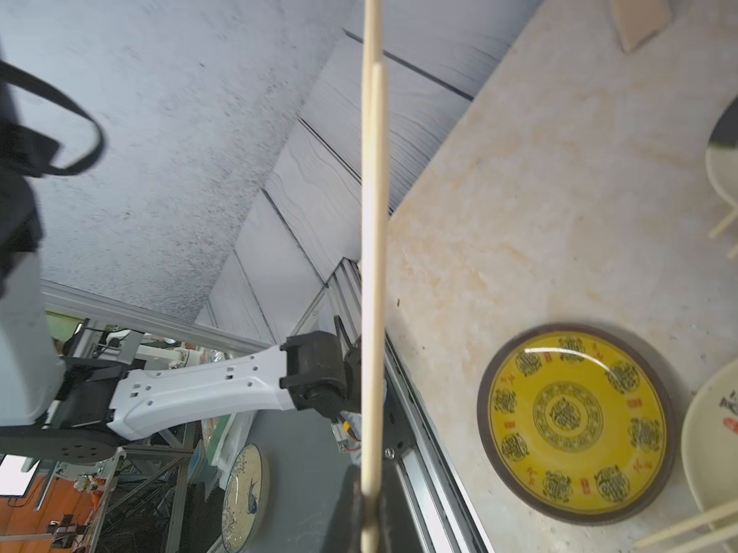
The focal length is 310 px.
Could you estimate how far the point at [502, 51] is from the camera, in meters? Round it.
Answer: 0.53 m.
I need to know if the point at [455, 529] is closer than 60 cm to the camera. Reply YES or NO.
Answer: YES.
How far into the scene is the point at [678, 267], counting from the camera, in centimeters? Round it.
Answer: 25 cm.
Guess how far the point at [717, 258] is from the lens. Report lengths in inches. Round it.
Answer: 9 in.
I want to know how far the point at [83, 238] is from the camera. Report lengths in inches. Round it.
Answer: 20 in.
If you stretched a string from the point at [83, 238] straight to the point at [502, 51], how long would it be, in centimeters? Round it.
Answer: 74 cm.
